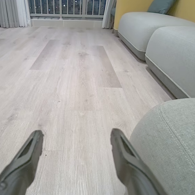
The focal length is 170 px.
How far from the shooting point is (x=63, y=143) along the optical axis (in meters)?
0.739

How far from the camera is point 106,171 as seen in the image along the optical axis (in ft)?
2.090

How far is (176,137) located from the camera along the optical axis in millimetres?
310

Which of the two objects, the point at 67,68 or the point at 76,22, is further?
the point at 76,22

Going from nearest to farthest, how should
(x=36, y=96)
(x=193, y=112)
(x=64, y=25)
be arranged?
(x=193, y=112), (x=36, y=96), (x=64, y=25)

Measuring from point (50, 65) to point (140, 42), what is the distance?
0.887m

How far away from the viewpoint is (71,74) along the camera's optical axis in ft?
4.758

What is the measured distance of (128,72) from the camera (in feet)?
5.070

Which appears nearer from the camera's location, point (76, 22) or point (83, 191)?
point (83, 191)

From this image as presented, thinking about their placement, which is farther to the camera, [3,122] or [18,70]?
[18,70]

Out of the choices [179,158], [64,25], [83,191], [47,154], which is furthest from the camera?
[64,25]

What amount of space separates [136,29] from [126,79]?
744mm

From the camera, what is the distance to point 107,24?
12.015ft

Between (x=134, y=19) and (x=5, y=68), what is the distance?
4.950ft

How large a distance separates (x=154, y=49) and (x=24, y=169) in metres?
1.518

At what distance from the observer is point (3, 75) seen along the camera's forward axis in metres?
1.341

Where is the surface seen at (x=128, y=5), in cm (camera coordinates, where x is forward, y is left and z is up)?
(270.9, -45.0, 136.2)

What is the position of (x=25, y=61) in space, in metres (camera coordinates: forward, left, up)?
(1.650, 0.720, 0.354)

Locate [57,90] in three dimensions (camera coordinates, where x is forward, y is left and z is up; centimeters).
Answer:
(117.8, 27.8, 5.0)

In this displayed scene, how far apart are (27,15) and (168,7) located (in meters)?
2.497

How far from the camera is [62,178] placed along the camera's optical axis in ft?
1.932

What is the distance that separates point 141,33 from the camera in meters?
1.723

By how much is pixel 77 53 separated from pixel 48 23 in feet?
6.756
